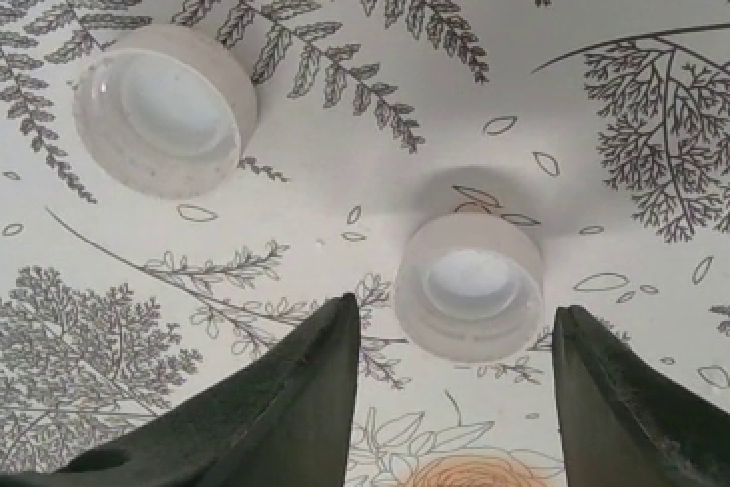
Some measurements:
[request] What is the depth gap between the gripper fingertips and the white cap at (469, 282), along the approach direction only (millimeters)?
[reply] Roughly 16 mm
